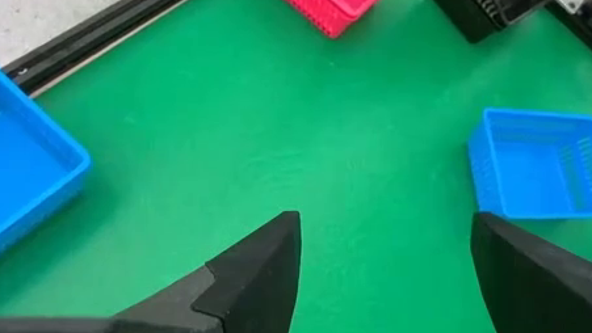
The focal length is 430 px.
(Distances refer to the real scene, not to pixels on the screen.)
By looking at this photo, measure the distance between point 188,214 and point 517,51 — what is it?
0.444 metres

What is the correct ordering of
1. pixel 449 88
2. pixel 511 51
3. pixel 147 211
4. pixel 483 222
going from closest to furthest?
pixel 483 222 < pixel 147 211 < pixel 449 88 < pixel 511 51

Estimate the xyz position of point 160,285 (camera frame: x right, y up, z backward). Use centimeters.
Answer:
(-10.4, -9.2, -34.6)

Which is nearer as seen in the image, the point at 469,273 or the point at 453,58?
the point at 469,273

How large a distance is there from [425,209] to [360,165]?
0.079m

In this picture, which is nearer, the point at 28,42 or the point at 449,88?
the point at 449,88

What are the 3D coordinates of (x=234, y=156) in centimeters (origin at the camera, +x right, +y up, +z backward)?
(-5.4, 0.9, -39.3)

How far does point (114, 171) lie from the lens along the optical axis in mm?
369

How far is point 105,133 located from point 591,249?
1.663 ft

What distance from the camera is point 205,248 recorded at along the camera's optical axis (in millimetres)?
361

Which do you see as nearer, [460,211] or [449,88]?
[460,211]

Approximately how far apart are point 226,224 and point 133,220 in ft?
0.237

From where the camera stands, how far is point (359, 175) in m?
0.412

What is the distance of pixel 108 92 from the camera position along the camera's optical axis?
15.35 inches

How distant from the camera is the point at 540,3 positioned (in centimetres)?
47.8

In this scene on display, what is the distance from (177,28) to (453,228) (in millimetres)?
335

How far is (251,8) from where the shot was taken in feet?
1.477

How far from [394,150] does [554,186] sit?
0.199 meters

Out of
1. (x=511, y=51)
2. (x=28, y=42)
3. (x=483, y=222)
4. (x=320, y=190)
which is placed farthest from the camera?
(x=28, y=42)

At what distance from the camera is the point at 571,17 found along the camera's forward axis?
1.769 feet

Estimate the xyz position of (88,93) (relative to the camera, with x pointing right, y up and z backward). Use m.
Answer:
(-0.176, 0.063, -0.386)

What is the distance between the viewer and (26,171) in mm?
349

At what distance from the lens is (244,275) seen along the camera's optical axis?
0.072 meters
